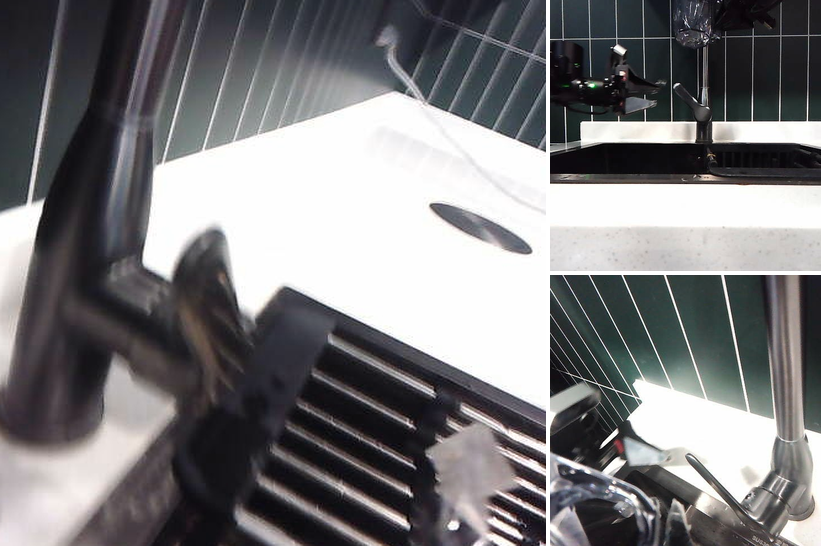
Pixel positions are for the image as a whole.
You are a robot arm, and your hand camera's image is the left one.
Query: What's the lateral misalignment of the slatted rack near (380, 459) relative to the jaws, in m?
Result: Measured sideways from the fingers, the position of the slatted rack near (380, 459) is 0.099 m right.
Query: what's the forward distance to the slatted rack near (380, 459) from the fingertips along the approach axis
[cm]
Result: Moving straight along its axis, the tool tip reaches the level of the slatted rack near (380, 459) after 23.8 cm.
